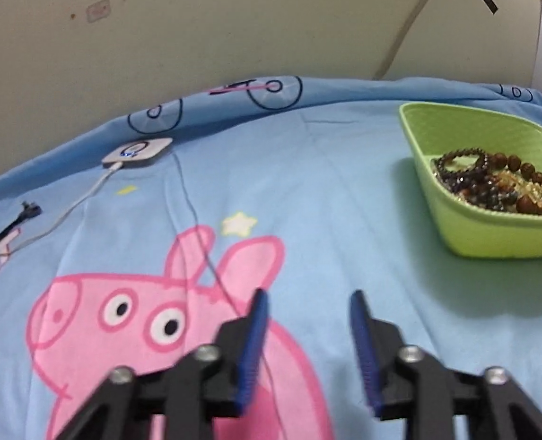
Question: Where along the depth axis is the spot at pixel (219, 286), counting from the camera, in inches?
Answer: 6.9 in

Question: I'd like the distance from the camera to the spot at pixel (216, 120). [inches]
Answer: 13.6 in

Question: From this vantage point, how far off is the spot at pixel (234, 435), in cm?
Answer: 10.8 cm

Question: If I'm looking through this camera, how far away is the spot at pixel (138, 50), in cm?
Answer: 30.1 cm

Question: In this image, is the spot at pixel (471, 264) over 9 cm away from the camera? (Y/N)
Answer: Y

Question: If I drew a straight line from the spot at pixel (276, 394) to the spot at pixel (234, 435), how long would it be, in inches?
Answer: 1.2 in

